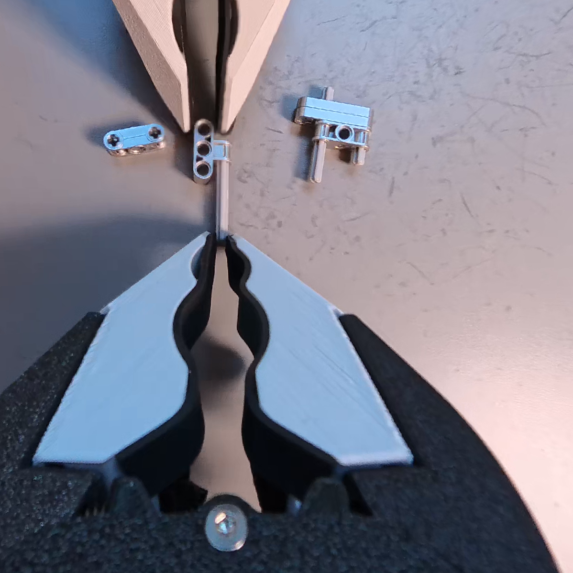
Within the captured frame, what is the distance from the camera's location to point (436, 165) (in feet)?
0.568

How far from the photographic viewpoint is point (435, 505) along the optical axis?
0.063 meters

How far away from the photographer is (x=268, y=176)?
158mm

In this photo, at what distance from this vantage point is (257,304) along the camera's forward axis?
3.92 inches

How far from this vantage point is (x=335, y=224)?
6.42 inches

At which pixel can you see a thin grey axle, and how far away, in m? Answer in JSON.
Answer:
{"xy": [223, 203], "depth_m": 0.149}

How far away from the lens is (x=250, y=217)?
156mm

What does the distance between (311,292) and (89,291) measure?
0.297ft

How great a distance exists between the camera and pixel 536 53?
18.4 cm

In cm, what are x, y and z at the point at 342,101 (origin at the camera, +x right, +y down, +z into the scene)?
(2.1, -7.8, 16.6)

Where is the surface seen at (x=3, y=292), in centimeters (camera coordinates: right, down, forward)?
(-11.1, 0.2, 13.3)

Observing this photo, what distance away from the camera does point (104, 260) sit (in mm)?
142
